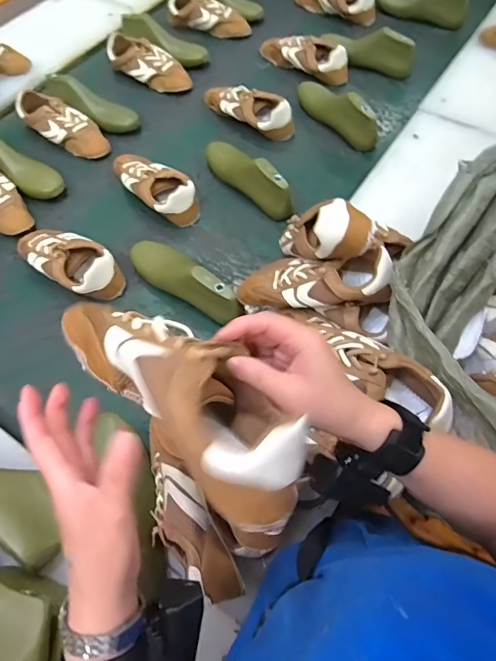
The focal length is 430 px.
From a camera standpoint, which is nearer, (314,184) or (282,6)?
(314,184)

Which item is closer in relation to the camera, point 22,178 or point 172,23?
point 22,178

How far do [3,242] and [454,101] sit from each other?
1.064 metres

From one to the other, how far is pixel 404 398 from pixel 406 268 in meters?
0.189

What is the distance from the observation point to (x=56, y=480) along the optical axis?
283 mm

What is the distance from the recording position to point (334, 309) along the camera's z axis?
666 mm

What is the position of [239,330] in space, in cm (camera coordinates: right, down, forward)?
(-0.6, 0.0, 32.0)

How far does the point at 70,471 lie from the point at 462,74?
1200 mm

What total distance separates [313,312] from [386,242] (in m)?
0.171

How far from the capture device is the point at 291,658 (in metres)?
0.264

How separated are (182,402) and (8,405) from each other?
21.73 inches

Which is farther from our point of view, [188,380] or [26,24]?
[26,24]

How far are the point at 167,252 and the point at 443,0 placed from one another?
3.573 ft

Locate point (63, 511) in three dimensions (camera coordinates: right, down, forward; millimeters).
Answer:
(-118, 116, 278)

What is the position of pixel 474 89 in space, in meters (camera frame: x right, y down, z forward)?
(0.537, -0.573, 1.031)

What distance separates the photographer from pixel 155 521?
0.523 meters

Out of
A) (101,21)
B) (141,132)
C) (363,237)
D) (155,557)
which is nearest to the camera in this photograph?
(155,557)

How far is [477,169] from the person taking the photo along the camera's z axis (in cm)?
63.1

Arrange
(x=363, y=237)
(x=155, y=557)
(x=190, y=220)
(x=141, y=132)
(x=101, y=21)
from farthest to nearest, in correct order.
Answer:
(x=101, y=21) > (x=141, y=132) > (x=190, y=220) > (x=363, y=237) > (x=155, y=557)

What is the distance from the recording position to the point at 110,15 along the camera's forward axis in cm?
119.2

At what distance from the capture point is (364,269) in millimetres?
691

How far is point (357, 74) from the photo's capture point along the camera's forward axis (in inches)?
43.37

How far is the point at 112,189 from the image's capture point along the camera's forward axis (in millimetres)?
927
